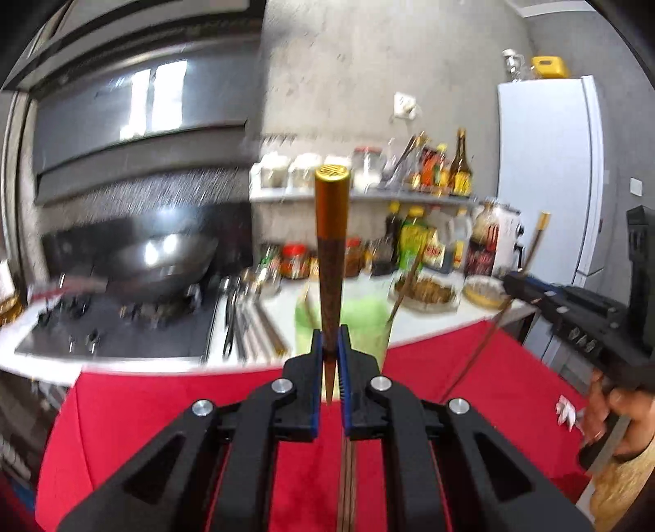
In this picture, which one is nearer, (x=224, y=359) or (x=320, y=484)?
(x=320, y=484)

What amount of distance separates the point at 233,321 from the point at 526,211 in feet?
3.89

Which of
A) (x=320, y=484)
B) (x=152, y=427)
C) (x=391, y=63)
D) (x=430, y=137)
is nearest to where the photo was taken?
(x=320, y=484)

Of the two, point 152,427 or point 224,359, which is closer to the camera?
point 152,427

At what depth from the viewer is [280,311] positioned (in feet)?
2.09

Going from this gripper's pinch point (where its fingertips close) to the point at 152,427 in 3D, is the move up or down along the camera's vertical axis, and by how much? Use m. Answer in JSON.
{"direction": "down", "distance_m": 0.198}

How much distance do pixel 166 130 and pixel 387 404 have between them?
0.80 metres

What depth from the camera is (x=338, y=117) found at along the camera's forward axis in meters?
0.70

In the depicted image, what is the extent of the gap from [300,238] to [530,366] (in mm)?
763

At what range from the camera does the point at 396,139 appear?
2.554 ft

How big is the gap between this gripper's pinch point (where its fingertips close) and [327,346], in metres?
0.02

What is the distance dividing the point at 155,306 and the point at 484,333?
804 millimetres

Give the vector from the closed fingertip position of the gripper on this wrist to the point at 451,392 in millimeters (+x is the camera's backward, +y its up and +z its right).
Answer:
(-241, -170, 219)

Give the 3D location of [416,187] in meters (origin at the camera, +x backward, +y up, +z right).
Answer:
(-0.759, 0.290, 0.293)

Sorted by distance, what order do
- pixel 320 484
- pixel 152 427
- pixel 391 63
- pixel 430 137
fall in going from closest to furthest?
pixel 320 484 → pixel 152 427 → pixel 391 63 → pixel 430 137

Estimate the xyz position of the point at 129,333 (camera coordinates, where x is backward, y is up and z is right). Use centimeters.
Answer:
(-46.0, -13.8, -47.4)

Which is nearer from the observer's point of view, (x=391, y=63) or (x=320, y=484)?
(x=320, y=484)

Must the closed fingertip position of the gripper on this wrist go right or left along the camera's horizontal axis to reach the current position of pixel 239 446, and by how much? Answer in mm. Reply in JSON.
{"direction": "left", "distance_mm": 22}

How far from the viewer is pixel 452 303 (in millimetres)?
635

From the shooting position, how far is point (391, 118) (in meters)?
0.74

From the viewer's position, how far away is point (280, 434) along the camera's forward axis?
0.213 ft

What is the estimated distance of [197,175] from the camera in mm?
652

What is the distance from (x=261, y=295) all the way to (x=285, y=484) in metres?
0.52

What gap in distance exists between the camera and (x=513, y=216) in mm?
775

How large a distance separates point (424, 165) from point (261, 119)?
0.56m

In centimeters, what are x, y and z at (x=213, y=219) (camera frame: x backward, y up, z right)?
(-71.8, 17.6, -35.3)

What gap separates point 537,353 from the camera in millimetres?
795
